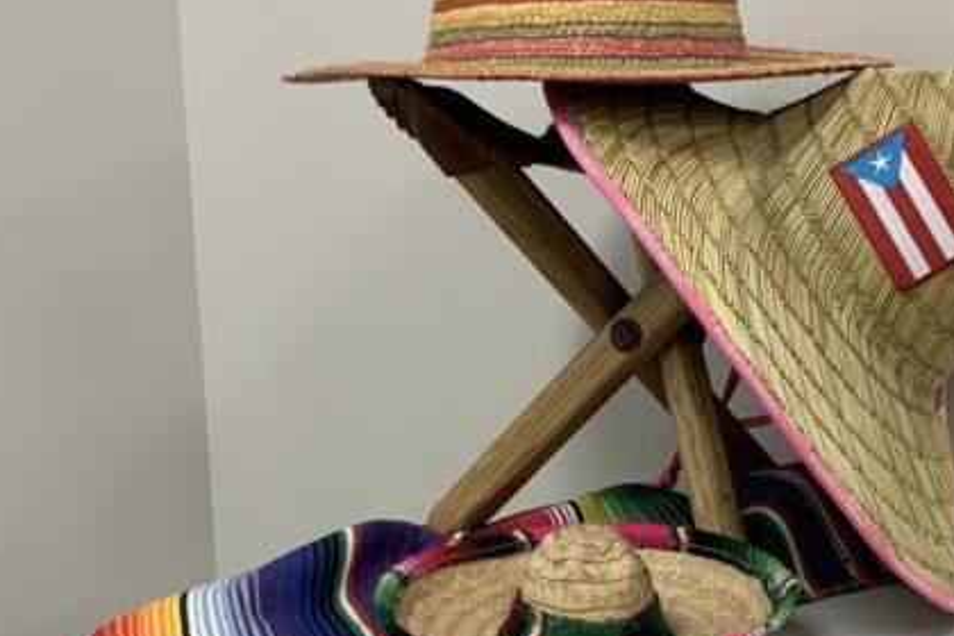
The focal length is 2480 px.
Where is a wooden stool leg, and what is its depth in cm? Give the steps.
Pixel: (532, 216)
Opposite edges: (398, 78), (757, 469)
Span in pixels = sqrt((757 - 398)**2 + (469 - 78)**2) = 531 px
Real span ~ 29.8 cm
Depth = focal length * real span / span in pixels = 2480 * 29.8 / 531 = 139.2 cm
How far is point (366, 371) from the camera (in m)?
1.84
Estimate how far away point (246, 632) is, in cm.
132.2
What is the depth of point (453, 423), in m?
1.80
